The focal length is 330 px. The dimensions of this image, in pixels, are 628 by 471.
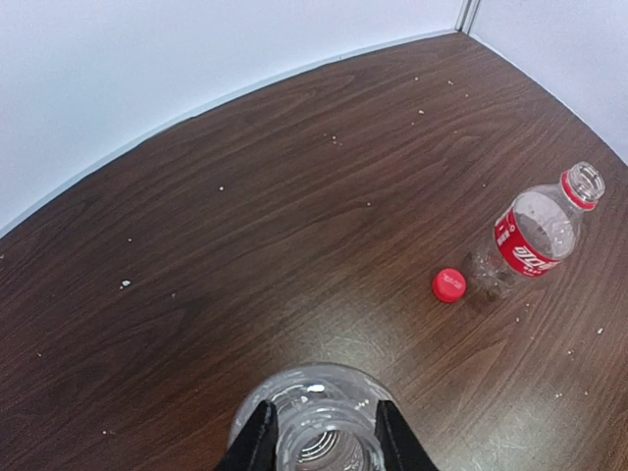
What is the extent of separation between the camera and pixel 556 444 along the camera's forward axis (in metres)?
0.219

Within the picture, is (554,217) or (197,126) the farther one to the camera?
(197,126)

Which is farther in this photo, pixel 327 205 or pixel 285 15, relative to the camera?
pixel 285 15

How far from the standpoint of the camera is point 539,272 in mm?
220

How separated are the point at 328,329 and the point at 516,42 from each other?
695 millimetres

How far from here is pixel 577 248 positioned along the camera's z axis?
0.321 metres

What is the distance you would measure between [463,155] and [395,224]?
0.482ft

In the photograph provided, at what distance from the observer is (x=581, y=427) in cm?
22.4

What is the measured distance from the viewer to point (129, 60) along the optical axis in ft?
0.961

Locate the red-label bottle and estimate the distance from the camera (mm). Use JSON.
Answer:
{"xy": [532, 240], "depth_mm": 204}

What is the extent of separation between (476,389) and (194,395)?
238 mm

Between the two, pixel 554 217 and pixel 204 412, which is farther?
pixel 204 412

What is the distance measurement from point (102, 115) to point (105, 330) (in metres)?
0.255

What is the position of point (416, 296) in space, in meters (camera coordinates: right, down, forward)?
(0.085, 0.046, 0.287)

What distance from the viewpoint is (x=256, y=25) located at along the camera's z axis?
14.22 inches

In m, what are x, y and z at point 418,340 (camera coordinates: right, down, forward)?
(0.082, 0.082, 0.268)

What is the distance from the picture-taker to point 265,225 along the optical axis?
0.315 metres

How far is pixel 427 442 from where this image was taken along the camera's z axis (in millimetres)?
227
